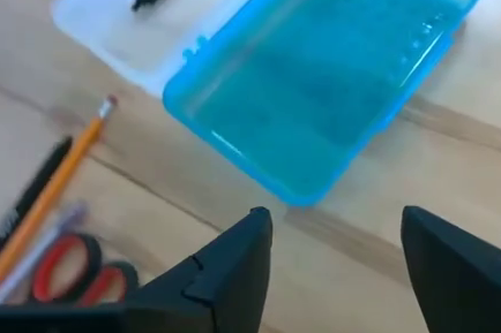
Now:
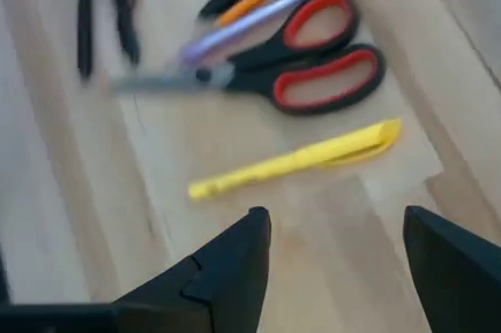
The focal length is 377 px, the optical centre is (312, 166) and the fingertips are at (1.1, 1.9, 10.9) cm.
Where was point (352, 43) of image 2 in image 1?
[102, 268]
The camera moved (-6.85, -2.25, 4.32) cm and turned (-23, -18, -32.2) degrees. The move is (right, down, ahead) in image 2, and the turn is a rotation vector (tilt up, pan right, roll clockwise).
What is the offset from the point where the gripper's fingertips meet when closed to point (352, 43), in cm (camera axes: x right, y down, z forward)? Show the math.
In image 1: (102, 268)
Lens distortion: small
Corrected for the turn = (102, 268) rotated by (23, 18, 32.2) degrees = (251, 33)
Parallax in x = 251 − 352 = -101 px
Pixels from centre = 251 − 312 = -61 px
Depth = (focal length × move right − pixels from centre × move ahead) / parallax = (377 × (-6.85) − (-61) × 4.32) / (-101) = (-2582.45 − (-263.52)) / (-101) = -2318.93 / (-101) = 23.0 cm
Right of the camera = (x − centre x) × depth / focal length = (352 − 312) × 23.0 / 377 = 2.4 cm
Down from the camera = (y − centre y) × depth / focal length = (43 − 166) × 23.0 / 377 = -7.5 cm
From the fingertips = (right, down, depth) − fingertips = (2.4, -7.5, 23.0) − (1.1, 1.9, 10.9) = (1.3, -9.4, 12.1) cm
Is that point where the fingertips would close? no
